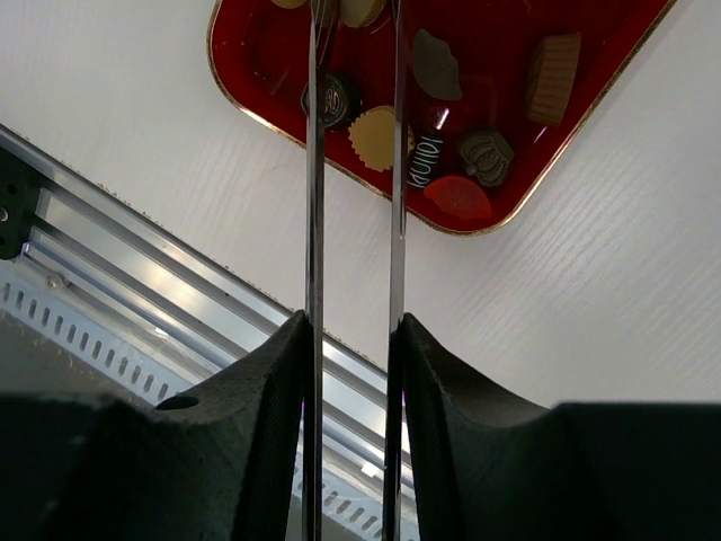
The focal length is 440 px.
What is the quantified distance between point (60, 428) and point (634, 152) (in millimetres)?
235

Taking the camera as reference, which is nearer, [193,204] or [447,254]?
[447,254]

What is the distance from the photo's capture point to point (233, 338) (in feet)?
0.945

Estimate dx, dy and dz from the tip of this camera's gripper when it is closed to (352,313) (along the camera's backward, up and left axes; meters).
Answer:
(-0.115, -0.008, 0.003)

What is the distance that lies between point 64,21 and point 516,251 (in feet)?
0.894

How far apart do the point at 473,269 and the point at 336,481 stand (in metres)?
0.186

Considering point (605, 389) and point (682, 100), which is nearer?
point (682, 100)

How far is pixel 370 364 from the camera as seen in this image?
0.274m

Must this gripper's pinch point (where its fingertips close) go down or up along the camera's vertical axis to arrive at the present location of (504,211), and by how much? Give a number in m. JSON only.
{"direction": "up", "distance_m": 0.046}

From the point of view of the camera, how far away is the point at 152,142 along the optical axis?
251 mm

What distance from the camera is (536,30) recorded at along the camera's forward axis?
19.2cm

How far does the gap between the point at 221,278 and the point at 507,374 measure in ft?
0.596

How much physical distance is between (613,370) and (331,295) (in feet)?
0.535

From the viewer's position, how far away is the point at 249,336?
285 mm

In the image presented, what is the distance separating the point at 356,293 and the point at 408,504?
6.59 inches

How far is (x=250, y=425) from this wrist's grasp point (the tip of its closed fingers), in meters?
0.094

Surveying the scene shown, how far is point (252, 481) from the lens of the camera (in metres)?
0.058

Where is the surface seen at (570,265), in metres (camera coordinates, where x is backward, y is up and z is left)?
(-0.227, 0.002, -0.107)

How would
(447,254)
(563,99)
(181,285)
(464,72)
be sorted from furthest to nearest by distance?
(181,285), (447,254), (464,72), (563,99)

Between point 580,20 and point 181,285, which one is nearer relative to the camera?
point 580,20

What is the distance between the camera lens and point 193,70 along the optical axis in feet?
0.760

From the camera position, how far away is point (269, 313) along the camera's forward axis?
0.904 ft

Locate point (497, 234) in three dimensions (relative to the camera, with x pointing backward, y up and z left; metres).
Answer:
(-0.229, 0.018, -0.070)

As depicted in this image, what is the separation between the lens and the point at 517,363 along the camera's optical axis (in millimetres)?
252

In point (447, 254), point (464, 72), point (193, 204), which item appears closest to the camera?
point (464, 72)

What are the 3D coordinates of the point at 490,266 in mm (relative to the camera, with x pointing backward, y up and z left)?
(-236, 2, -68)

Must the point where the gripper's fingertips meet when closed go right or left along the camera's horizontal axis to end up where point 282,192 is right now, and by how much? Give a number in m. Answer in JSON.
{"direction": "left", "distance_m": 0.042}
